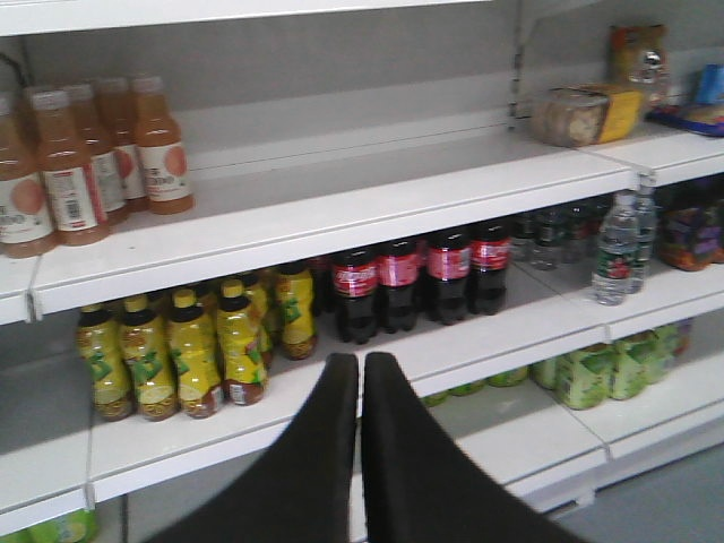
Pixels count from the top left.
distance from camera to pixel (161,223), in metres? The depth is 0.812 metres.
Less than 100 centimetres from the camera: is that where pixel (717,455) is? No
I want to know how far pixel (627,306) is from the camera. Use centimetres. Roughly 109.8 centimetres from the viewpoint.
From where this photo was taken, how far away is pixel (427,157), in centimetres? Approximately 104.1 centimetres.
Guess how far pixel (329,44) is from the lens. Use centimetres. Roughly 99.3 centimetres from the viewpoint.
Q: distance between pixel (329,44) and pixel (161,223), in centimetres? approx 44.1 centimetres
